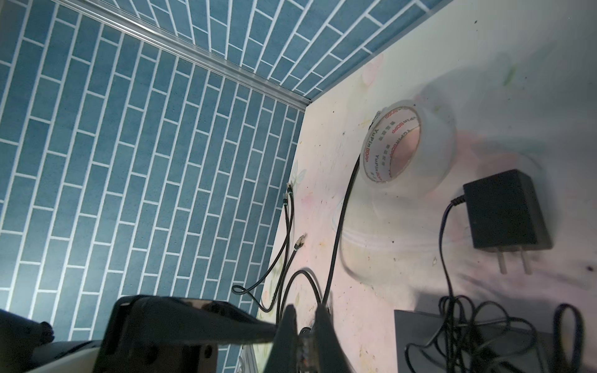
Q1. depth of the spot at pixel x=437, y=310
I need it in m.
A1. 0.192 metres.

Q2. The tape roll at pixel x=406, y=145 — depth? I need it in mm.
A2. 265 millimetres.

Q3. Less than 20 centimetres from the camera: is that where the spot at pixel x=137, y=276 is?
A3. No.

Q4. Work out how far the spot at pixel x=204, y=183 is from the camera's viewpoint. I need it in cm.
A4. 62.3 centimetres.

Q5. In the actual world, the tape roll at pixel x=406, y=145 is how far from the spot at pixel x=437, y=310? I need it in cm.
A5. 17.4 centimetres.

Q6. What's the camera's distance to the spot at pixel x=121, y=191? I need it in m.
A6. 0.549 metres.

